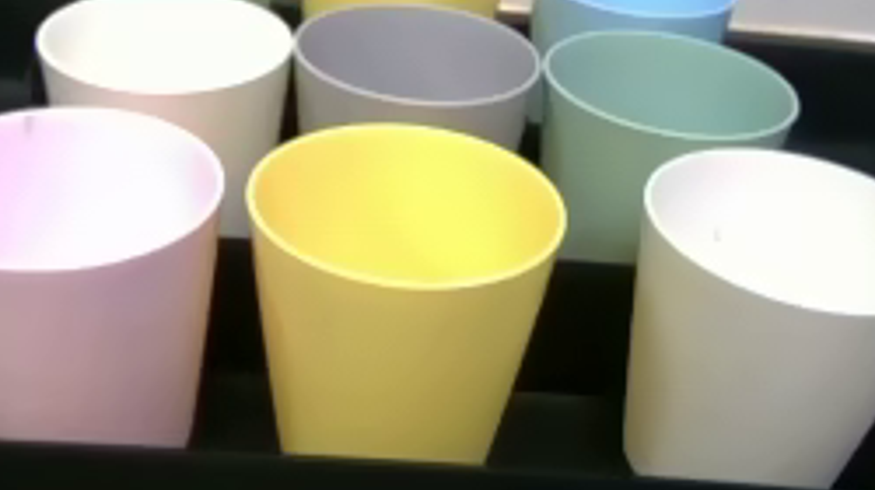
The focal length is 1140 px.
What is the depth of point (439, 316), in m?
0.26
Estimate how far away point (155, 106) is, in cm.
32.8
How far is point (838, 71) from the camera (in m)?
0.54
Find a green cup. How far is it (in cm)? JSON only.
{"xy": [663, 96], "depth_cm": 40.6}
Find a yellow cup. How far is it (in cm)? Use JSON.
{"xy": [404, 215], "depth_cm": 32.4}
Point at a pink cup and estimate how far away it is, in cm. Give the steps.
Pixel: (54, 201)
Endpoints: (43, 440), (58, 108)
Size in the image = √((58 - 43)² + (440 - 108)²) = 332 px
Physical size ≈ 8.8 cm
Depth = focal length · physical size / size in the image = 1140 · 8.8 / 332 = 30.2 cm
